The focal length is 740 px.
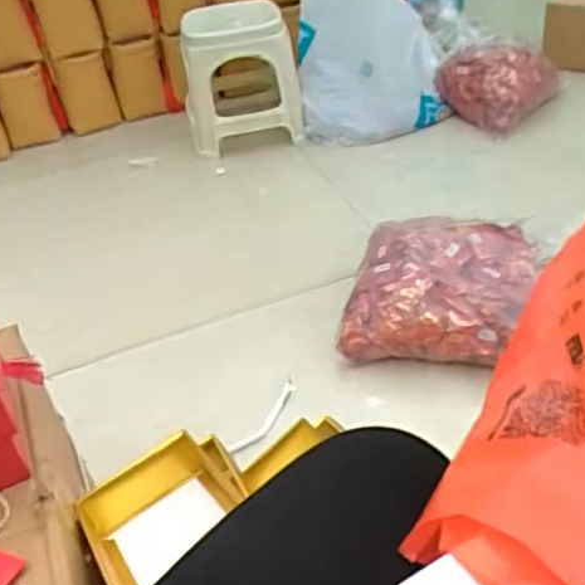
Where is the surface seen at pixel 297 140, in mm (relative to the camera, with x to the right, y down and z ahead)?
(13, -347, 1689)

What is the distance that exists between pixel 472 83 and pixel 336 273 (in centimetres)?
54.6

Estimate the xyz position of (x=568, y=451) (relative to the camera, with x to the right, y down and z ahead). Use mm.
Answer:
(122, 70, 316)

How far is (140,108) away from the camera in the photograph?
1964mm

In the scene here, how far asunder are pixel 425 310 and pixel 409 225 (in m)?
0.184

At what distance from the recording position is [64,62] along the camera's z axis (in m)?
1.802

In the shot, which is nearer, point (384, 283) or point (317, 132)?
point (384, 283)

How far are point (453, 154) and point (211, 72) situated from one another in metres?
0.594

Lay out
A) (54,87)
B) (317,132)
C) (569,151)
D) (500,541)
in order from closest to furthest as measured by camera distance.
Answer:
(500,541), (569,151), (317,132), (54,87)

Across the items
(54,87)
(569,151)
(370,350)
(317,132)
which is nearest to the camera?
(370,350)

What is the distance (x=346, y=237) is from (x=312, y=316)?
178 millimetres

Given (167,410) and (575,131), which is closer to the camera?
(167,410)

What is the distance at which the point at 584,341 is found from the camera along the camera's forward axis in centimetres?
35.4

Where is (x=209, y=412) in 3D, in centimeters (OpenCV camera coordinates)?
(-13.4, 19.4, 120.2)

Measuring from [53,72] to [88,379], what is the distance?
1025 mm

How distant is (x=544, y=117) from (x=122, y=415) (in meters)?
1.071

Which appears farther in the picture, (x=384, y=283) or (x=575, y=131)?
(x=575, y=131)

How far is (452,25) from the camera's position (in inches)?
72.23

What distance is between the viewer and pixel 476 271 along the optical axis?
1089mm

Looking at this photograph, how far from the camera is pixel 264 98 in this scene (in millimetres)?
1872

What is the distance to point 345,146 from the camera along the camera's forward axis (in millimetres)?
1691

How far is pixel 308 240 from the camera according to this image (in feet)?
4.699

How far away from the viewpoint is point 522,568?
28.0 cm
